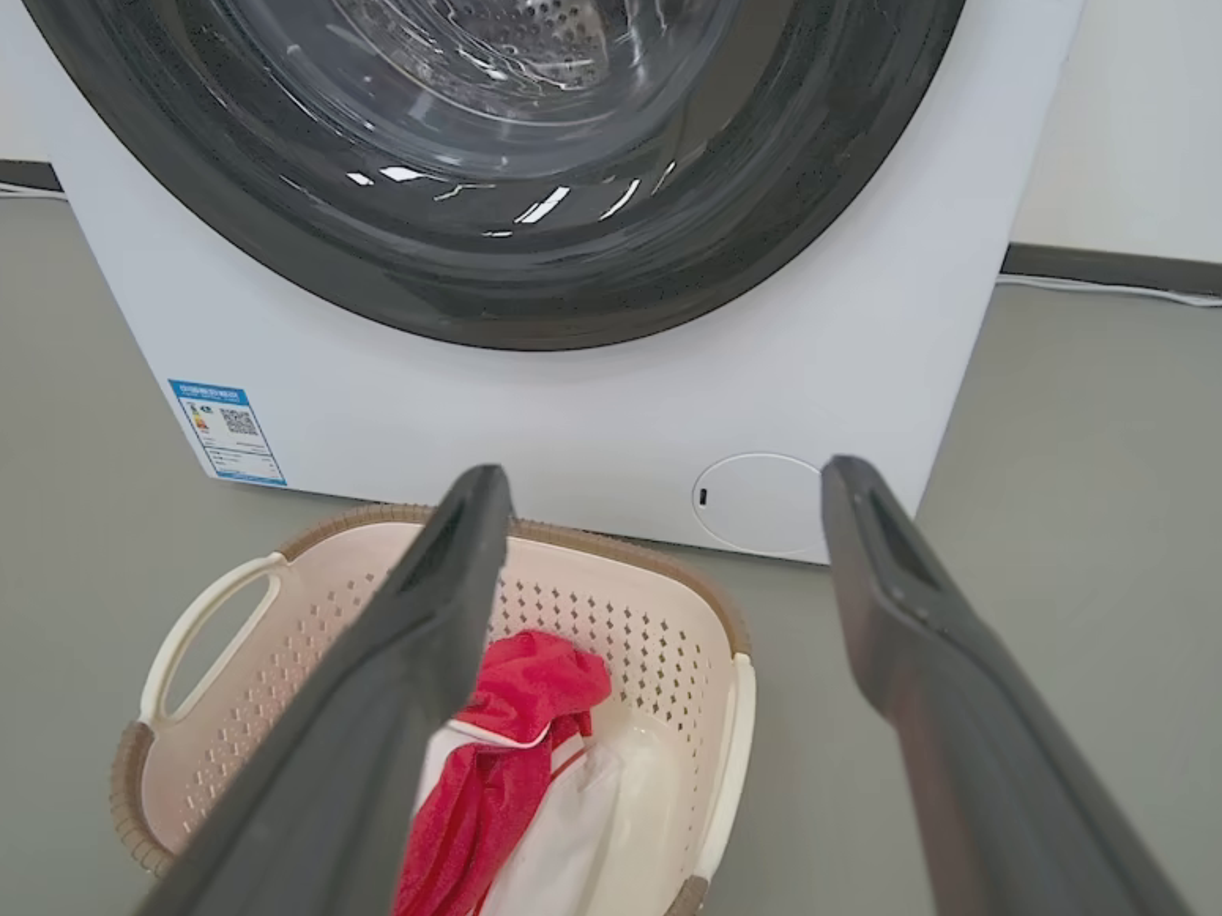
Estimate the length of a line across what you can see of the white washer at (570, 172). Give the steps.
Physical size ≈ 58.0 cm
Edges: (59, 172), (1025, 172)
Size in the image = 1025 - 59 = 966 px
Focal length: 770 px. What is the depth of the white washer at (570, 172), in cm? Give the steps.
Distance = focal length · physical size / size in the image = 770 · 58.0 / 966 = 46.2 cm
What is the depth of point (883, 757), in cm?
50.4
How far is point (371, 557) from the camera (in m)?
0.483
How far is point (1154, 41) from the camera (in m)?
0.764
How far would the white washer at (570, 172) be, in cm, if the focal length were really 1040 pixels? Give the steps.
Distance = focal length · physical size / size in the image = 1040 · 58.0 / 966 = 62.4 cm
